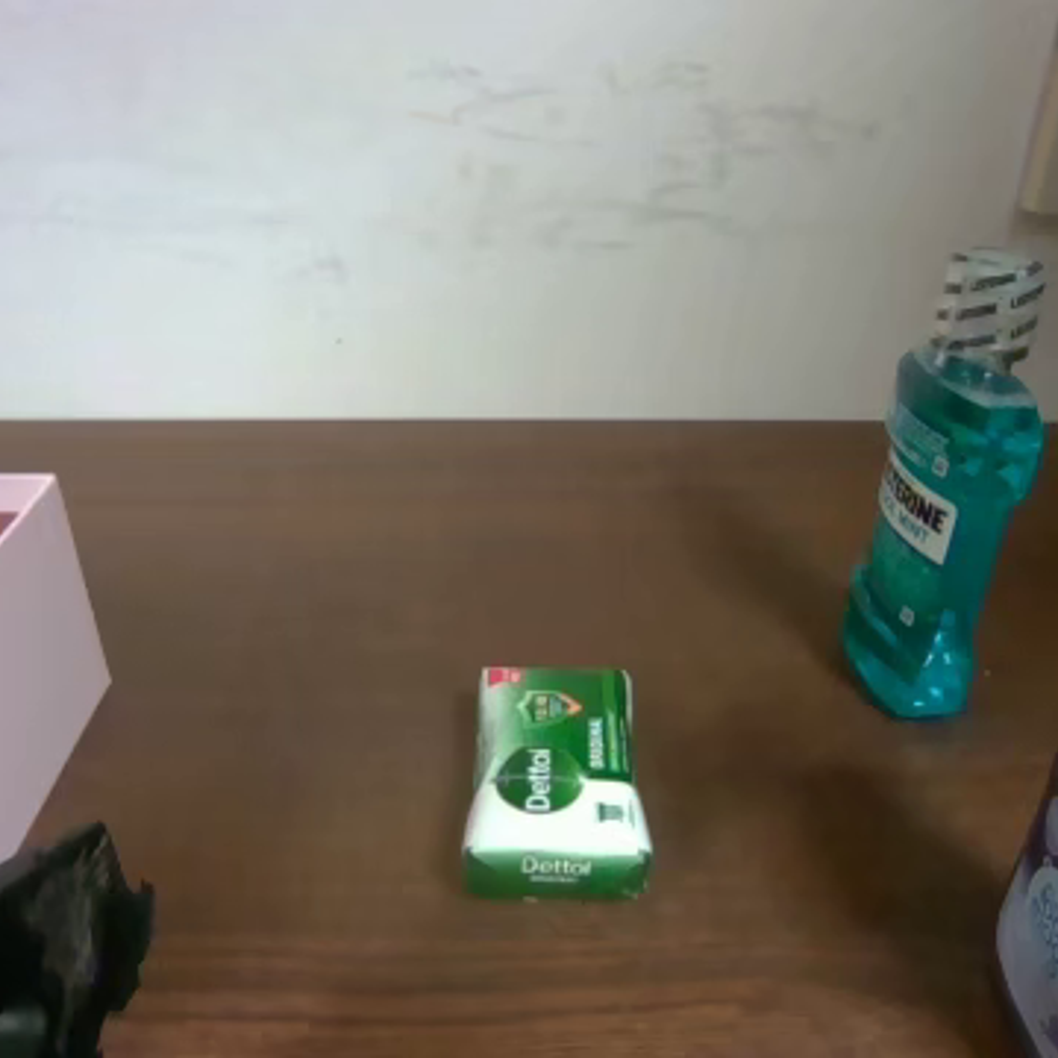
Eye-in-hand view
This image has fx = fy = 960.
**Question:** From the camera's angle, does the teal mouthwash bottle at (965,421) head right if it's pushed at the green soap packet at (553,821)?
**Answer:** No

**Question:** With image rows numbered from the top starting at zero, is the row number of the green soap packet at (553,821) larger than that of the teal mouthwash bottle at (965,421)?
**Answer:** Yes

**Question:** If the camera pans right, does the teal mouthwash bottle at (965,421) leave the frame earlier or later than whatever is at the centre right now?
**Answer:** Later

